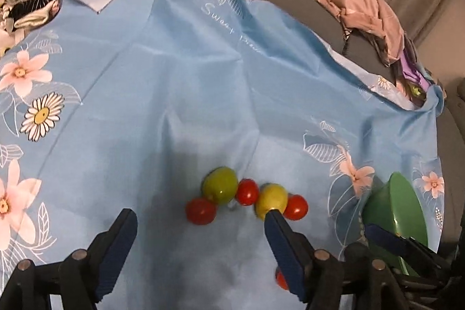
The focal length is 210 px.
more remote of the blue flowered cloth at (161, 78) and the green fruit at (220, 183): blue flowered cloth
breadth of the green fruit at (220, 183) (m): 0.03
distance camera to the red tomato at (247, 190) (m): 0.22
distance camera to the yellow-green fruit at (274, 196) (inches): 8
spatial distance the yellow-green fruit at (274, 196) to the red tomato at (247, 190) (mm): 29
